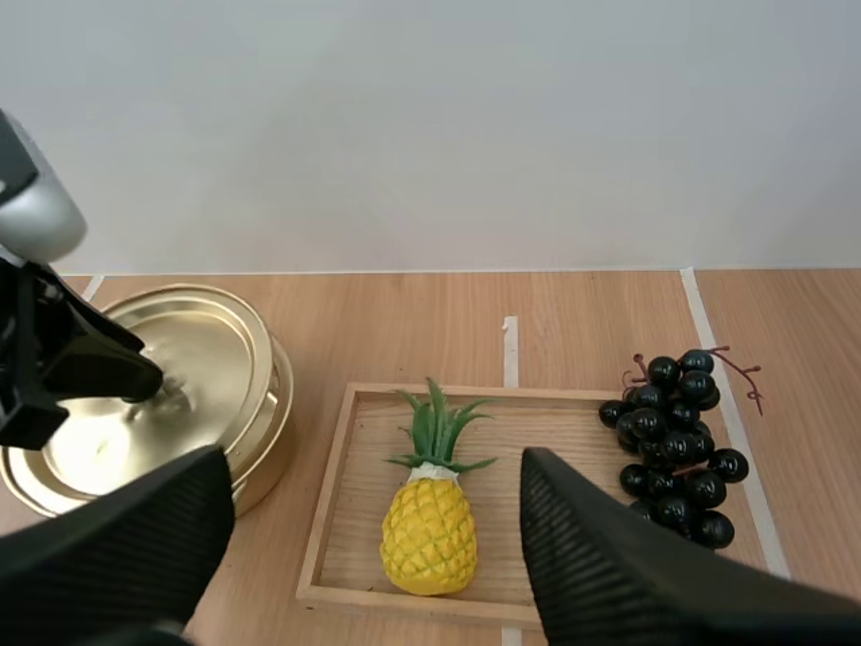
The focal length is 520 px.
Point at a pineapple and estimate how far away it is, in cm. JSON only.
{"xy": [428, 548], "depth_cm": 29.1}
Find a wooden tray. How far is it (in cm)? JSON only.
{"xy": [342, 575], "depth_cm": 34.0}
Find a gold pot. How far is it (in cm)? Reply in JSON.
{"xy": [225, 396], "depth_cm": 33.6}
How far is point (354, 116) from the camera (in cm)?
39.8
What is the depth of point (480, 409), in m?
0.407
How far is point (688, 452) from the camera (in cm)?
30.5
